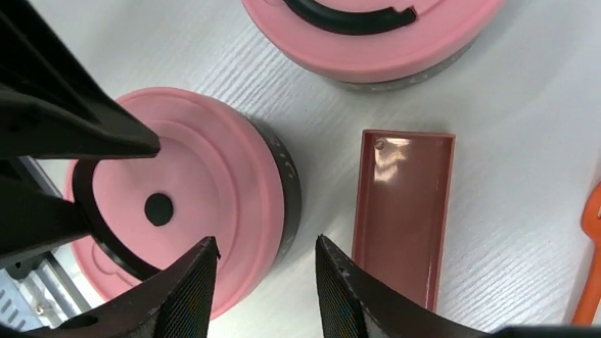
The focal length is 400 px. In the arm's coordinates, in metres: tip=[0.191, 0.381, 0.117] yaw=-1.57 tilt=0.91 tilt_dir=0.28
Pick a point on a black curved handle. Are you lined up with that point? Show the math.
Black curved handle: at (327, 18)
Spot straight below the gripper: (322, 219)
Gap right in the picture ≈ 0.019 m
Gap up in the picture ≈ 0.090 m
Picture right, in the arm's axes = (cos(yaw), sin(yaw)) = (cos(-1.57), sin(-1.57)) = (0.001, -1.000)
Picture up, in the arm's axes = (-sin(yaw), cos(yaw)) = (1.000, 0.001)
Move = gap right × picture right + gap up × picture up = 0.019 × (0.001, -1.000) + 0.090 × (1.000, 0.001) = (0.090, -0.019) m
Target = tip + move = (0.191, 0.381) + (0.090, -0.019) = (0.281, 0.362) m
Distance to move = √(0.090² + (-0.019)²) = 0.092 m
Lined up (within 0.02 m)? 0.092 ≥ 0.02, so no
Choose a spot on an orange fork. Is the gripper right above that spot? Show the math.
Orange fork: at (591, 223)
Spot straight below the gripper: (322, 219)
Gap right in the picture ≈ 0.138 m
Gap up in the picture ≈ 0.003 m
Picture right, in the arm's axes = (cos(yaw), sin(yaw)) = (cos(-1.57), sin(-1.57)) = (0.001, -1.000)
Picture up, in the arm's axes = (-sin(yaw), cos(yaw)) = (1.000, 0.001)
Move = gap right × picture right + gap up × picture up = 0.138 × (0.001, -1.000) + 0.003 × (1.000, 0.001) = (0.003, -0.138) m
Target = tip + move = (0.191, 0.381) + (0.003, -0.138) = (0.194, 0.243) m
Distance to move = √(0.003² + (-0.138)²) = 0.138 m
Lined up (within 0.02 m)? 0.138 ≥ 0.02, so no
